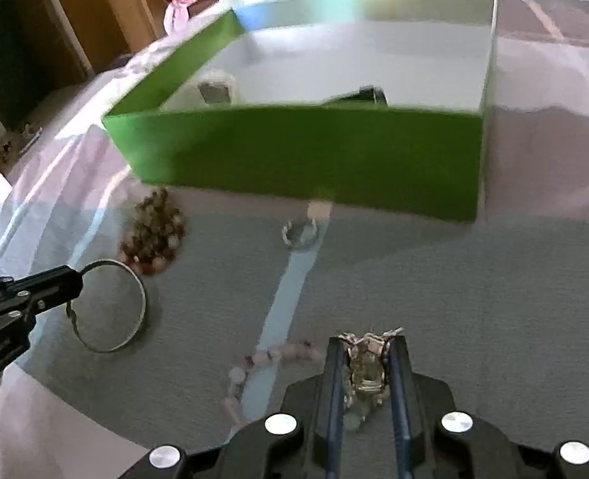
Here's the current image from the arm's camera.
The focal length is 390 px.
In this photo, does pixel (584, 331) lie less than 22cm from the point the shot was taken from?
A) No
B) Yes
B)

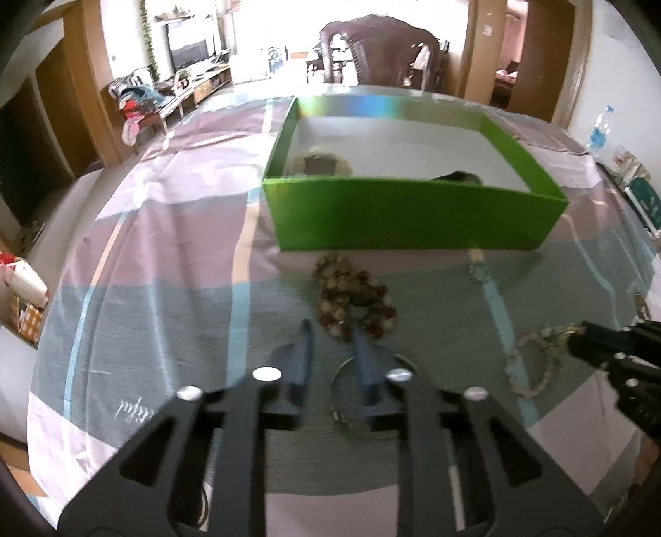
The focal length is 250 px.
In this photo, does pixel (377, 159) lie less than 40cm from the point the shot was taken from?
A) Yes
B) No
A)

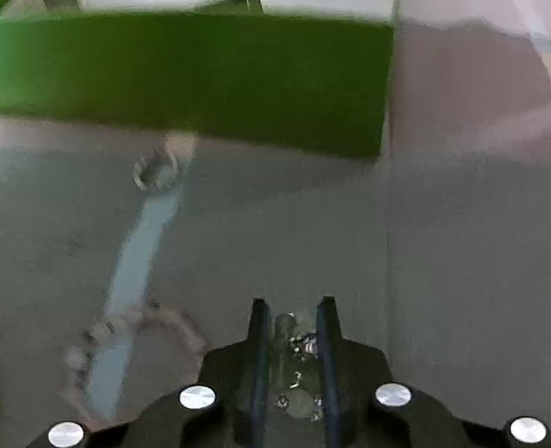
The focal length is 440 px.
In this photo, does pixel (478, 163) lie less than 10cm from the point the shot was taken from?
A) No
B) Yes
A)

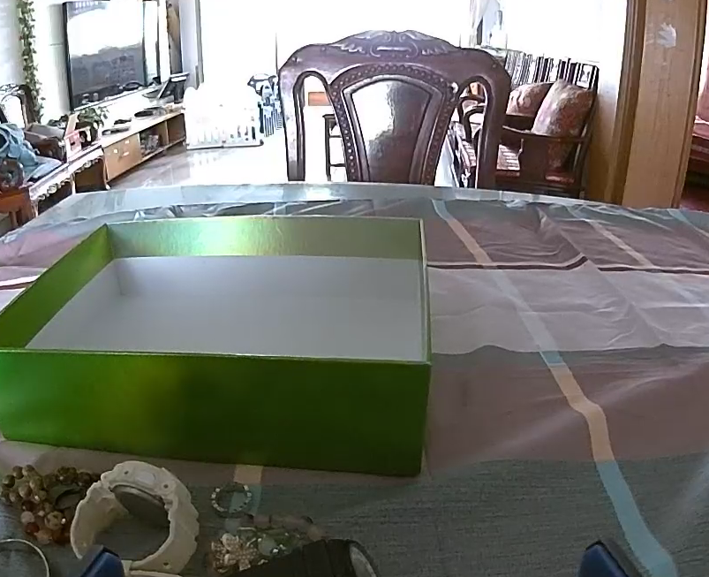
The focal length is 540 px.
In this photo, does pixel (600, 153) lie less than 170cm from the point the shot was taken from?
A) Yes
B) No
B)

